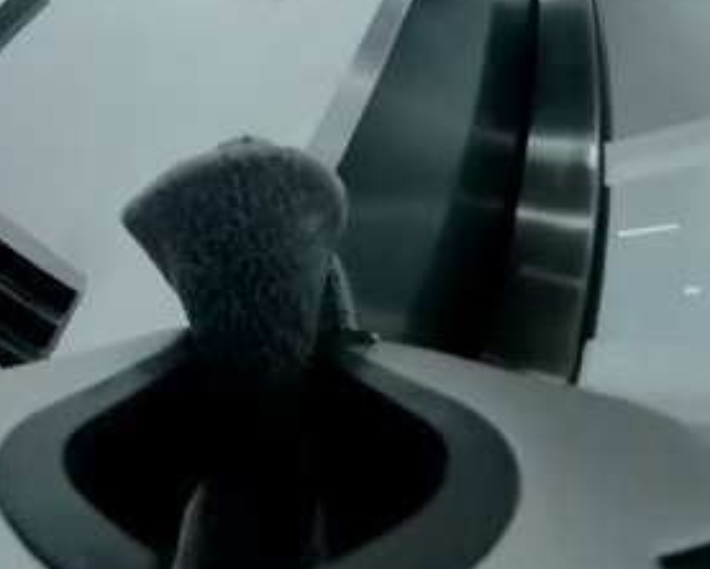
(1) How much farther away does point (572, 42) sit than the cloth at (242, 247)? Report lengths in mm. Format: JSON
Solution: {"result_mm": 328}
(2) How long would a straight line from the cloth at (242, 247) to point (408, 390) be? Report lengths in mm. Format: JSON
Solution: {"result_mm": 46}
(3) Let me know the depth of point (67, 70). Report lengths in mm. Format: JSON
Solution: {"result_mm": 2116}
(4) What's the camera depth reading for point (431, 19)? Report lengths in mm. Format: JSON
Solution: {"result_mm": 340}
